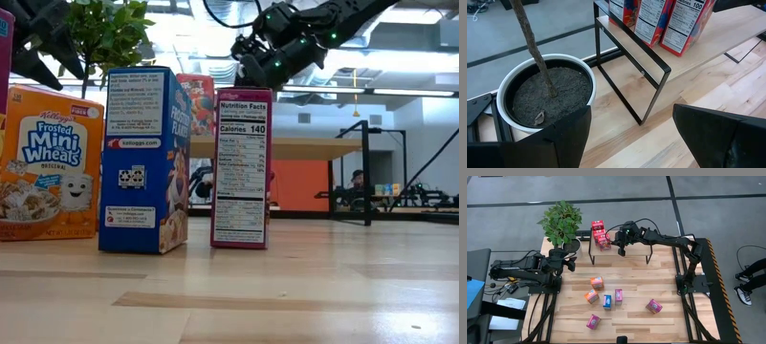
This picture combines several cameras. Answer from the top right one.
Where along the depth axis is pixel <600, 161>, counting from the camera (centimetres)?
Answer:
28.8 cm.
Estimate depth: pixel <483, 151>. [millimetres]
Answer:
35 mm.
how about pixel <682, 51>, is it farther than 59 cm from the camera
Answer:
No.
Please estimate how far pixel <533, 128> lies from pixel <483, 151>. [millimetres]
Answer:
164 mm.
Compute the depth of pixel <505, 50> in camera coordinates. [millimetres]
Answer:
1577 mm.
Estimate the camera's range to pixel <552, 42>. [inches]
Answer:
67.0 in.
